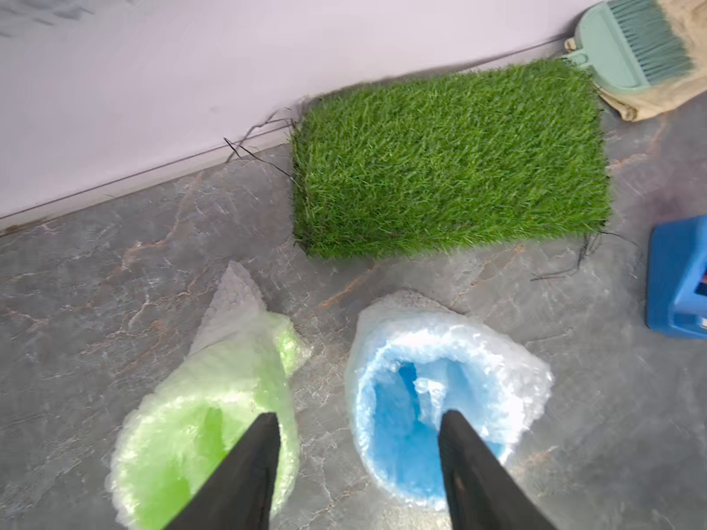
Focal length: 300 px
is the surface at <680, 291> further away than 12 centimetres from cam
Yes.
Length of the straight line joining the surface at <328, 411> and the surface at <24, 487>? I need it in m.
About 0.333 metres.
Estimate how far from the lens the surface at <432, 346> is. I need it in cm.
About 15.7 centimetres.
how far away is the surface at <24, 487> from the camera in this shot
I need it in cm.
About 32.1 centimetres.
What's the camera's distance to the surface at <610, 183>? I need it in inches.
About 14.1 inches.
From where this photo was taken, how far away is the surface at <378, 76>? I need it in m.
About 0.362 metres.
